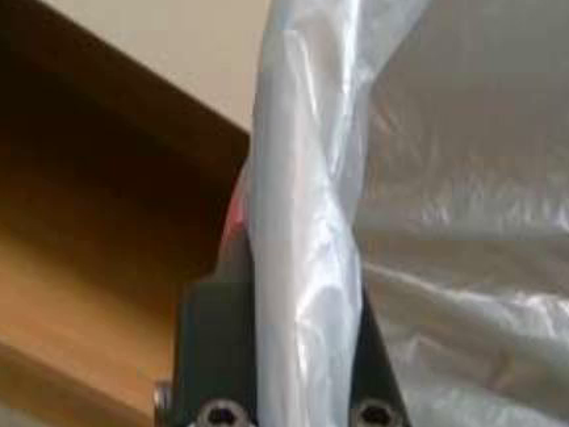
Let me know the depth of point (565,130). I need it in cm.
19.0 cm
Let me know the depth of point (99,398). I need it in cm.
48.7 cm
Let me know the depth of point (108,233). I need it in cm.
58.7 cm
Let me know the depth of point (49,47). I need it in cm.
66.9 cm
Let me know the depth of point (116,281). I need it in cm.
55.9 cm
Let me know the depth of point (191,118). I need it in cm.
72.8 cm
